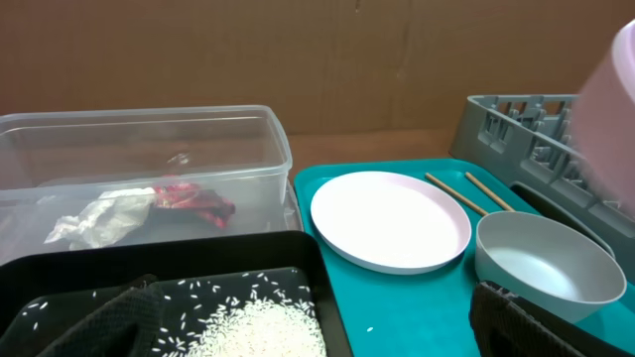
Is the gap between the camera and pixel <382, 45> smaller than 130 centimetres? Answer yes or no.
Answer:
yes
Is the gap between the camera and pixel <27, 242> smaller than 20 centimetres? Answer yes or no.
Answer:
no
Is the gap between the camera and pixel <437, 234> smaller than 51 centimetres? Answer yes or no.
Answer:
yes
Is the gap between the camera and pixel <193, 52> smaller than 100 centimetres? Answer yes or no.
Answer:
yes
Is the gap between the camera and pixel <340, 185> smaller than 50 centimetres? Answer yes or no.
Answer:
yes
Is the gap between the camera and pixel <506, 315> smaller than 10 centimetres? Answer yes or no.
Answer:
yes
